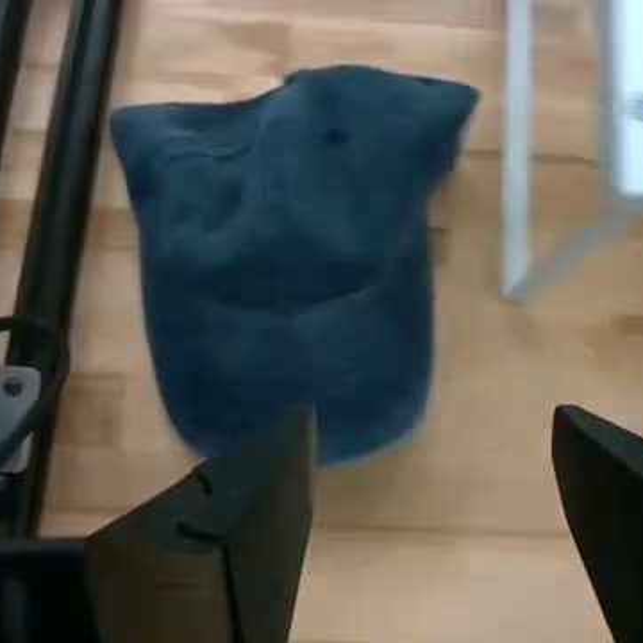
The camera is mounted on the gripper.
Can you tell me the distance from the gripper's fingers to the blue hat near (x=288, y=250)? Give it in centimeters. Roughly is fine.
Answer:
19 centimeters
